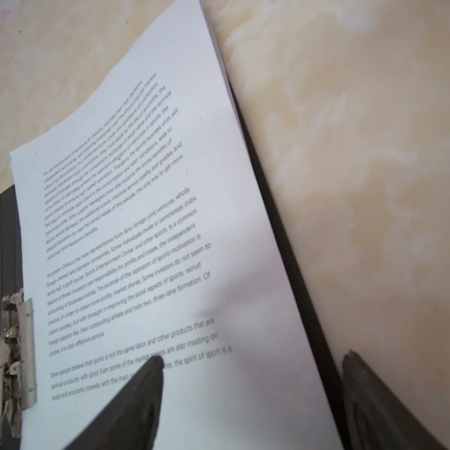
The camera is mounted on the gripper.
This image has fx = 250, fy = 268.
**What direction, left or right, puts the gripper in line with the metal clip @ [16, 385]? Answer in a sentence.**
The side of the gripper that the metal clip @ [16, 385] is on is the left.

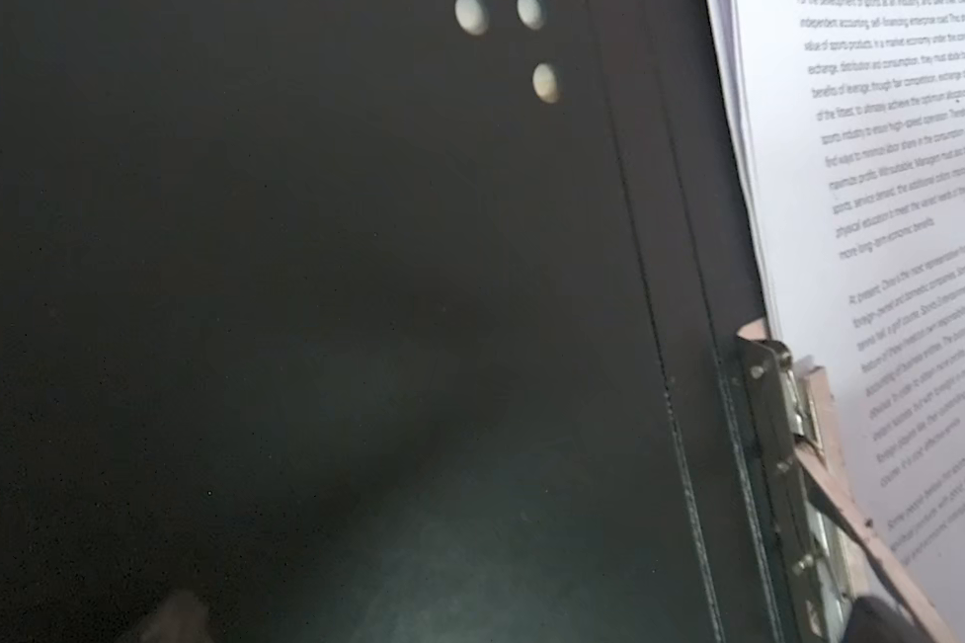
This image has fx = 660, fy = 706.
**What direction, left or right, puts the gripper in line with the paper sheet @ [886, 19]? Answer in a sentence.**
The side of the gripper that the paper sheet @ [886, 19] is on is the right.

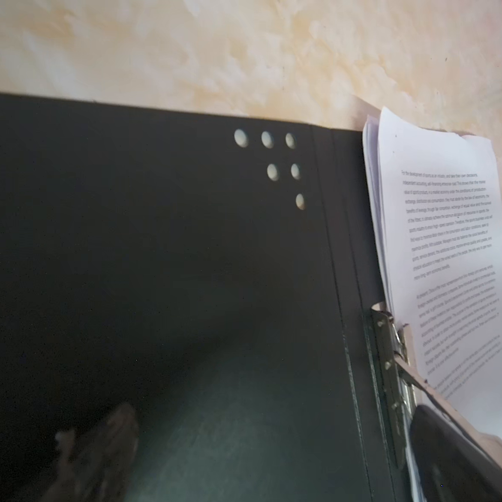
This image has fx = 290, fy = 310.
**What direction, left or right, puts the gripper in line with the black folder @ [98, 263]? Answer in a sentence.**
The side of the gripper that the black folder @ [98, 263] is on is the left.

